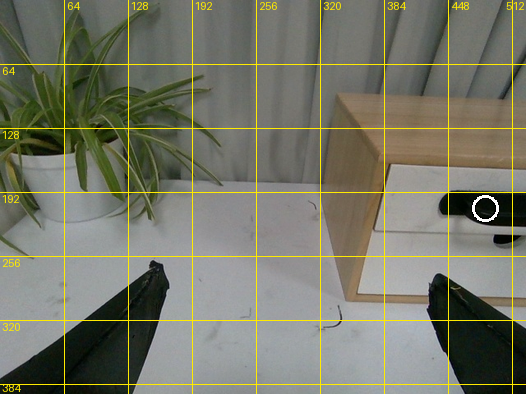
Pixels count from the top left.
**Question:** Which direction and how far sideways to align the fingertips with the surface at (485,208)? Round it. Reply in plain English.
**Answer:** My estimate is 22cm right.

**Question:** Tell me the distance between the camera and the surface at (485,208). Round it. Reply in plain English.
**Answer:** Somewhere near 33cm.

